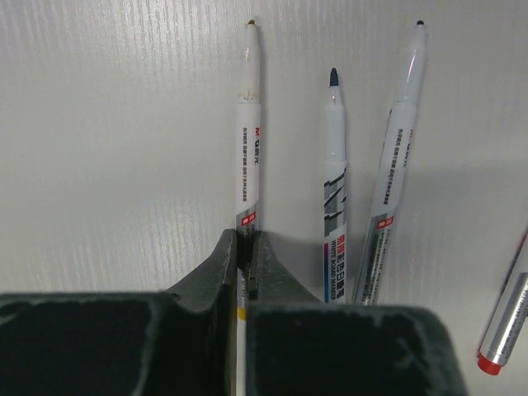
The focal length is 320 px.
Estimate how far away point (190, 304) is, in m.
0.07
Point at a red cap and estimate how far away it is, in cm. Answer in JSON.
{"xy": [490, 367], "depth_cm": 15.0}
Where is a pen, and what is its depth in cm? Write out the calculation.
Position in the image: (402, 117)
Endpoints: (380, 160), (406, 165)
Apparent size = sqrt((406 - 380)^2 + (165 - 160)^2) = 26 px
Physical size ≈ 1.1 cm
Depth = focal length * physical size / apparent size = 320 * 1.1 / 26 = 13.5 cm
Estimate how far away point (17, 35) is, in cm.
13.5
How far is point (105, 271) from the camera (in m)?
0.16
